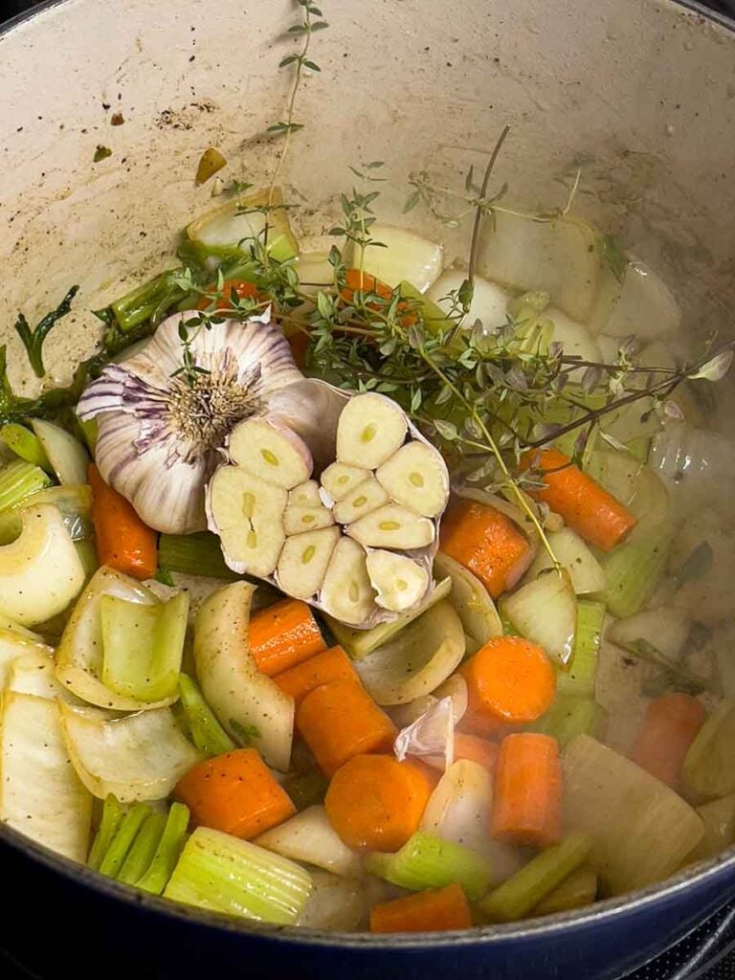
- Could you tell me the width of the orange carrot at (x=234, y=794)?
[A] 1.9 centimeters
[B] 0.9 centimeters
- [A]
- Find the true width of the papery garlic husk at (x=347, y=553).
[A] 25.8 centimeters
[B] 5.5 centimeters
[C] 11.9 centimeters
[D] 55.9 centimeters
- [B]
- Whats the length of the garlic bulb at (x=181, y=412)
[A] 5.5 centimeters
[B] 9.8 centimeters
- [A]
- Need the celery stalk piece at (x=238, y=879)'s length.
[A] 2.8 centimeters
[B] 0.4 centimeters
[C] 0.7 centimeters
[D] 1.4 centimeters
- [A]
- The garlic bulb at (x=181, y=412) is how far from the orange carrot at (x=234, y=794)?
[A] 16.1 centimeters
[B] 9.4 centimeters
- [B]
